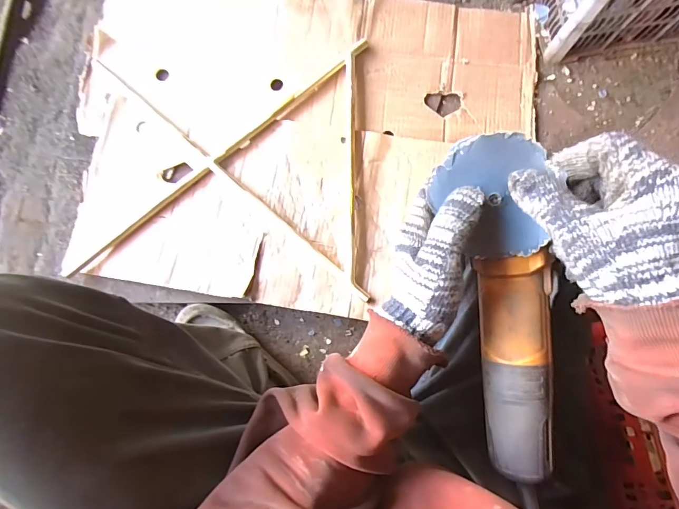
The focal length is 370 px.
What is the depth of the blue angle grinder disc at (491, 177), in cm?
30.4
